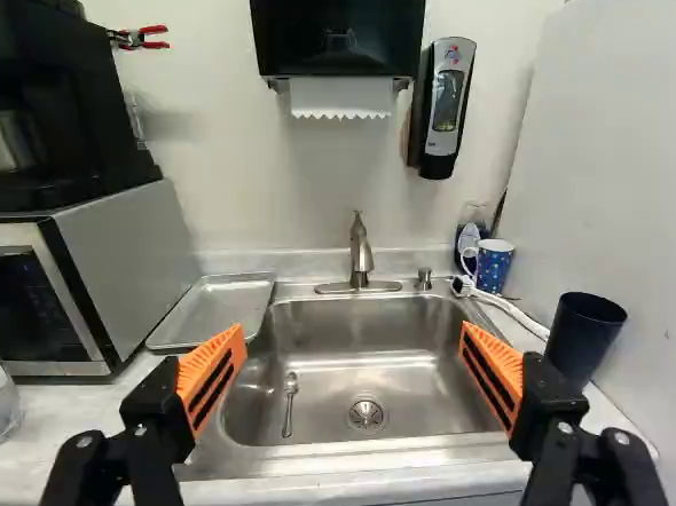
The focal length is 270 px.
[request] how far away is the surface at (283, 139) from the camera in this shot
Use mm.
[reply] The surface at (283, 139) sits 754 mm from the camera.
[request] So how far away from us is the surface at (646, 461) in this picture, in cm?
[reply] From the viewpoint of this photo, the surface at (646, 461) is 8.1 cm away.
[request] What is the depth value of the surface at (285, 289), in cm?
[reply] The surface at (285, 289) sits 83.3 cm from the camera.
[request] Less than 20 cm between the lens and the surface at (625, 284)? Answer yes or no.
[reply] No
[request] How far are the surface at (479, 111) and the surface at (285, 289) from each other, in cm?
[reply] The actual distance between the surface at (479, 111) and the surface at (285, 289) is close to 73.1 cm.
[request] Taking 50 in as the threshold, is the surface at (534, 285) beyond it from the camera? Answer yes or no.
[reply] No
